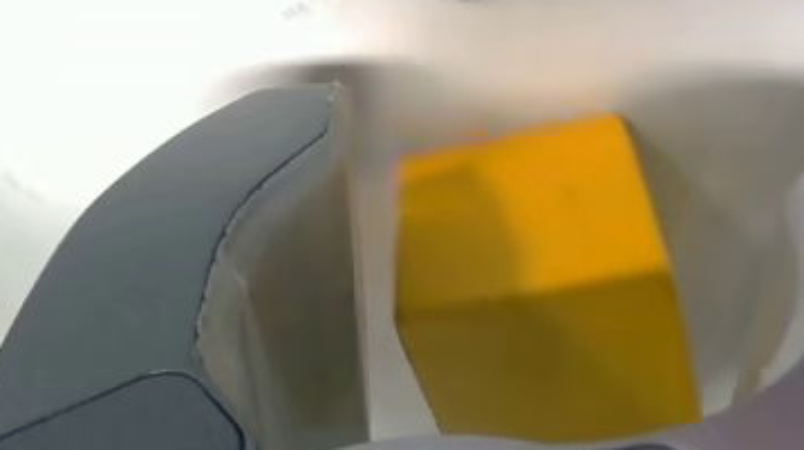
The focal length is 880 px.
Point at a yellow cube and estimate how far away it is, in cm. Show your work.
Position in the image: (536, 301)
Endpoints: (397, 323), (668, 263)
Apparent span = √((668 - 397)² + (323 - 263)²) = 278 px
Actual span ≈ 3.8 cm
Depth = focal length · actual span / apparent span = 880 · 3.8 / 278 = 12.0 cm
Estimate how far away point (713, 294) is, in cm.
17.0
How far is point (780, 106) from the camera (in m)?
0.145
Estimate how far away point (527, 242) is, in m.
0.128
